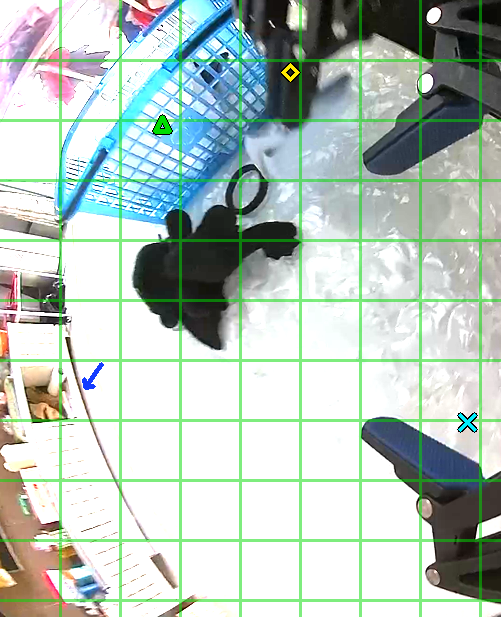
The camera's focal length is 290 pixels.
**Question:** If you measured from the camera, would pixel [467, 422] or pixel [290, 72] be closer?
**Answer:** pixel [290, 72]

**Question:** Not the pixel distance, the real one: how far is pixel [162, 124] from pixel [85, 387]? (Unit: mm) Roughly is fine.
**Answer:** 1506 mm

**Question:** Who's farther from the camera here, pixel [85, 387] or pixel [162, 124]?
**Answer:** pixel [85, 387]

